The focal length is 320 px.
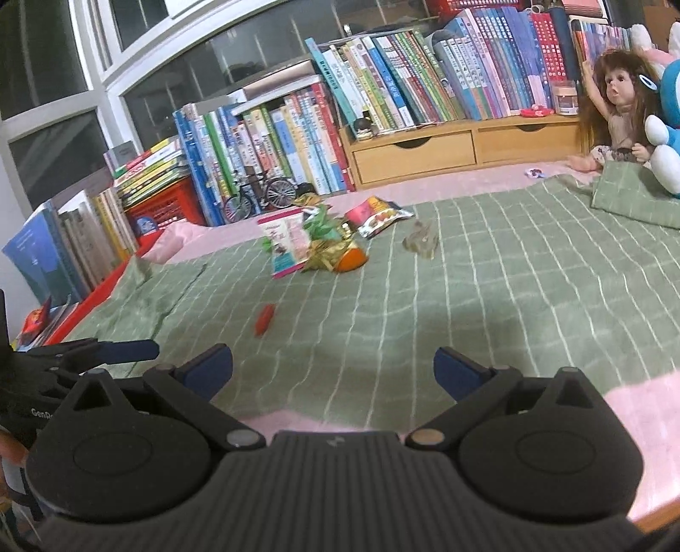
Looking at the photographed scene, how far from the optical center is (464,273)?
0.28 m

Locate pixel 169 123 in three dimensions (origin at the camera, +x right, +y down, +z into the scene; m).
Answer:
(-0.567, -0.498, 0.876)

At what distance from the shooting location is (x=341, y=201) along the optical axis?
57.9 centimetres

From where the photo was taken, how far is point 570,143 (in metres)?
0.46

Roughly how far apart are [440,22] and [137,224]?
0.87m

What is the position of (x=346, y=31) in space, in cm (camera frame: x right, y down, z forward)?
(2.4, -63.1, 65.7)

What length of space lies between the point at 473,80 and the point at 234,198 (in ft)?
1.81

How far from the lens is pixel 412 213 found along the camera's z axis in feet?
1.41

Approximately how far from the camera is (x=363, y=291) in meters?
0.31

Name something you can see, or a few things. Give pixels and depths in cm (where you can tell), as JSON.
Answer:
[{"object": "clear wrapper", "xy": [421, 242]}, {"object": "red wrapper", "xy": [264, 319], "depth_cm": 31.0}]

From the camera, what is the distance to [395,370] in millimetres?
217

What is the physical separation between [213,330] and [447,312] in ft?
0.80

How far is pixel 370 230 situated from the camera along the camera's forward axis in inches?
15.86

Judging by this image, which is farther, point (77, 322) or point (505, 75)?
point (505, 75)

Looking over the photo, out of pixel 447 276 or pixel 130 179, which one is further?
pixel 130 179

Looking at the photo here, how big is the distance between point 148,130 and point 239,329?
3.130 feet

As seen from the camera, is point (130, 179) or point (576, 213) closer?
point (576, 213)

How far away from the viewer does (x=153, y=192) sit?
646 millimetres
